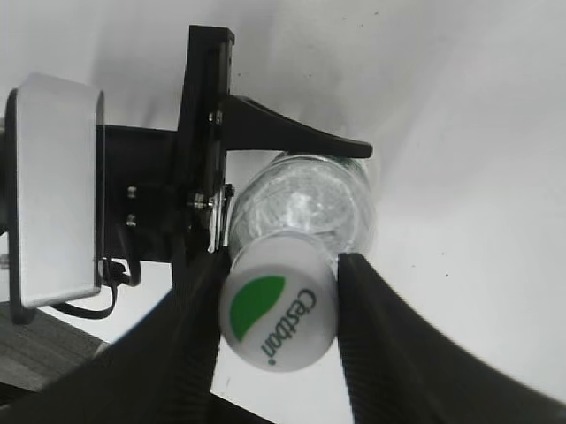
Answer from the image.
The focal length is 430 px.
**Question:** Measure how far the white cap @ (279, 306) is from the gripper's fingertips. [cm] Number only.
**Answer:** 1.7

